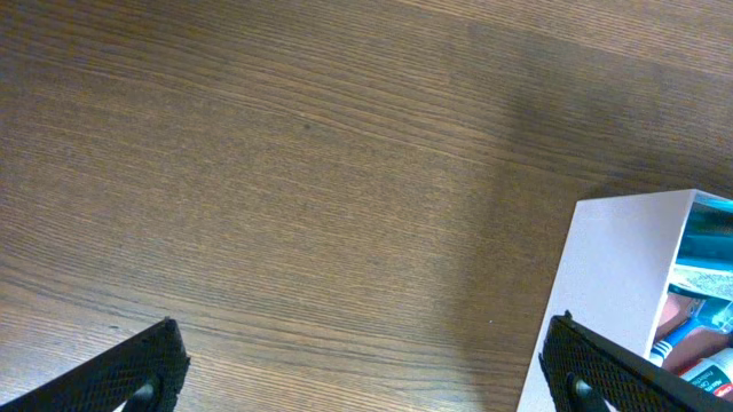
Q1. The surface at (x=491, y=365) is how far from the camera, in inches?
A1. 10.3 inches

Q2. Report the depth value at the surface at (x=470, y=347). [inches]
A2. 10.3 inches

Q3. Checking: how far is the surface at (x=581, y=98) from the surface at (x=211, y=140), in inches?
A3. 10.7 inches

Q4. How much distance lies between the surface at (x=542, y=109) and the surface at (x=553, y=159), point to point, in inches?
A4. 1.5 inches

Q5. The surface at (x=36, y=283) is how far from the camera, in inches?
A5. 10.1 inches

Q6. How much is the distance from the surface at (x=470, y=347) to the surface at (x=36, y=283), in inches?
A6. 12.0 inches

